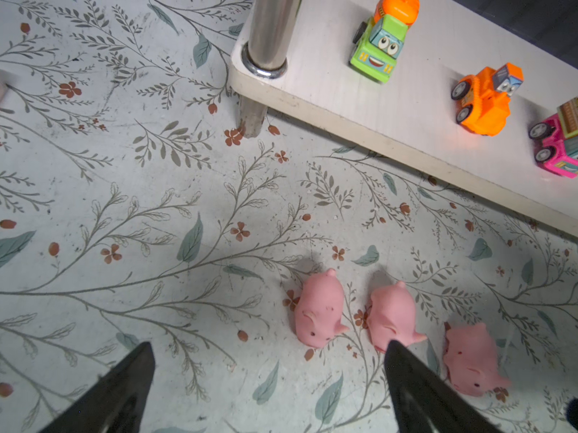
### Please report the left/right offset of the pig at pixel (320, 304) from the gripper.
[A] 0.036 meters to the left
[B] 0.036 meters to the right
[B]

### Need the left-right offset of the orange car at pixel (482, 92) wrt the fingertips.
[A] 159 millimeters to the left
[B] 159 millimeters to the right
[B]

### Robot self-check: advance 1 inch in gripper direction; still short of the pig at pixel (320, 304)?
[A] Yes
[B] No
[A]

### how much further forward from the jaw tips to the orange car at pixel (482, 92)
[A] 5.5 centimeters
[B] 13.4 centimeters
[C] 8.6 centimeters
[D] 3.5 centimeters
[B]

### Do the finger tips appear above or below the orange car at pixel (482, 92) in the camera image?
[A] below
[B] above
[A]

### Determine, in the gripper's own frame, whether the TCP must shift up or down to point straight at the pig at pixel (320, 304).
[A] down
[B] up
[A]

